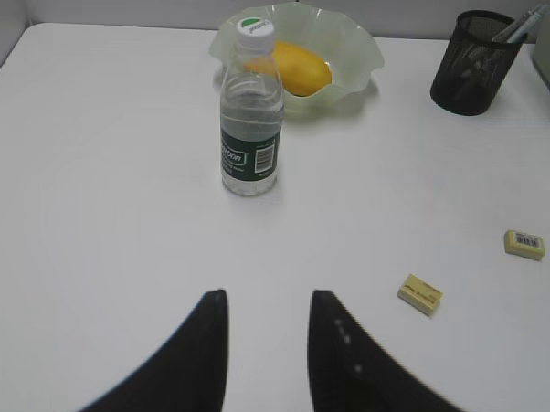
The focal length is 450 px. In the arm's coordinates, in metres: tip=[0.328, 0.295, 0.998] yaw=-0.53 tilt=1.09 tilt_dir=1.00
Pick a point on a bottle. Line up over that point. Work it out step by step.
Bottle: pixel (251, 128)
Going straight down, the gripper lands: below the picture
Error right in the picture ≈ 0.001 m
Error up in the picture ≈ 0.260 m
Picture right, in the arm's axes = (cos(yaw), sin(yaw)) = (cos(-0.53), sin(-0.53)) = (0.863, -0.506)
Picture up, in the arm's axes = (-sin(yaw), cos(yaw)) = (0.506, 0.863)
Move = error right × picture right + error up × picture up = 0.001 × (0.863, -0.506) + 0.260 × (0.506, 0.863) = (0.132, 0.224) m
New position = tip + move = (0.328, 0.295) + (0.132, 0.224) = (0.460, 0.519) m
Distance to move = √(0.132² + 0.224²) = 0.260 m
Lined up already (within 0.02 m)? 0.260 ≥ 0.02, so no
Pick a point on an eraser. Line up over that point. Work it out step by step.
Eraser: pixel (419, 294)
Going straight down, the gripper lands: below the picture
Error right in the picture ≈ 0.155 m
Error up in the picture ≈ 0.147 m
Picture right, in the arm's axes = (cos(yaw), sin(yaw)) = (cos(-0.53), sin(-0.53)) = (0.863, -0.506)
Picture up, in the arm's axes = (-sin(yaw), cos(yaw)) = (0.506, 0.863)
Move = error right × picture right + error up × picture up = 0.155 × (0.863, -0.506) + 0.147 × (0.506, 0.863) = (0.208, 0.048) m
New position = tip + move = (0.328, 0.295) + (0.208, 0.048) = (0.536, 0.343) m
Distance to move = √(0.208² + 0.048²) = 0.213 m
Lined up already (within 0.02 m)? 0.213 ≥ 0.02, so no
